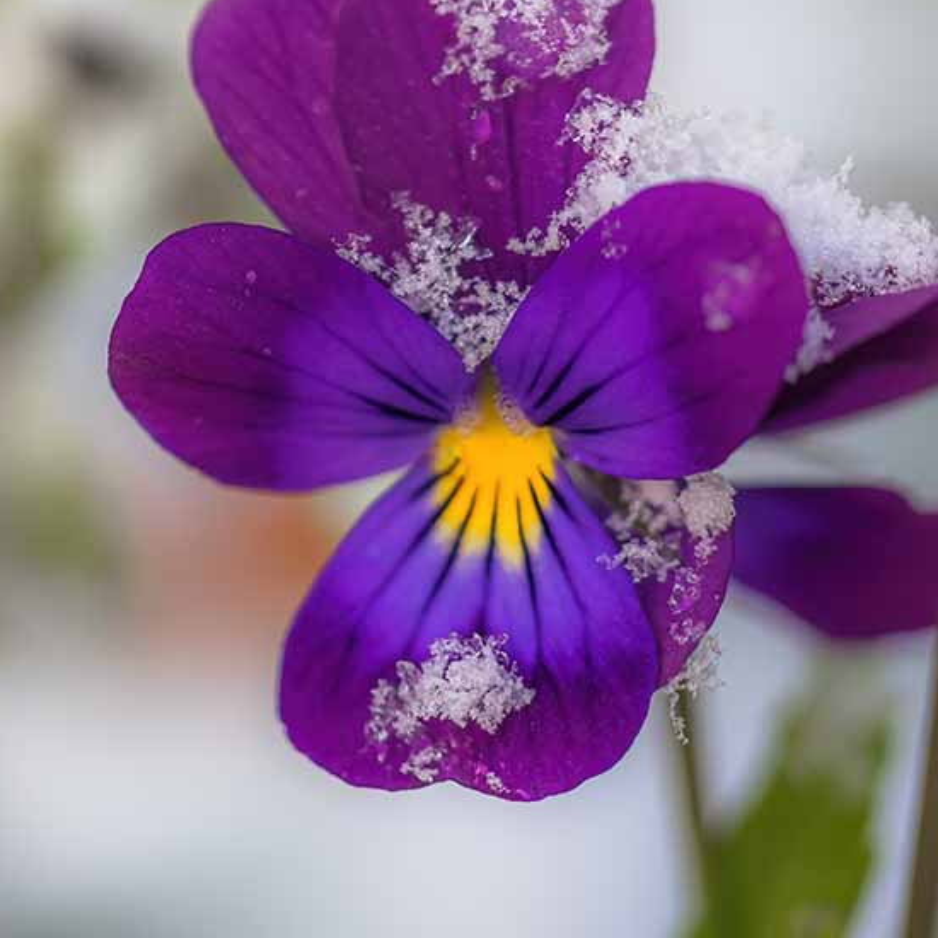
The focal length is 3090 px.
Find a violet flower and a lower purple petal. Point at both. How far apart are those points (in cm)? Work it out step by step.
Violet flower: pixel (497, 340), depth ≈ 10.5 cm
Lower purple petal: pixel (459, 642), depth ≈ 10.4 cm
Offset across the image ≈ 1.0 cm
Depth offset = 10.5 - 10.4 = 0.1 cm
Distance = √(offset across the image² + depth offset²) = √(1.0² + 0.1²) = 1.0 cm
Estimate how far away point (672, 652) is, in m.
0.10
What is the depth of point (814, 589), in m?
0.11
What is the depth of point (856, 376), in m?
0.10
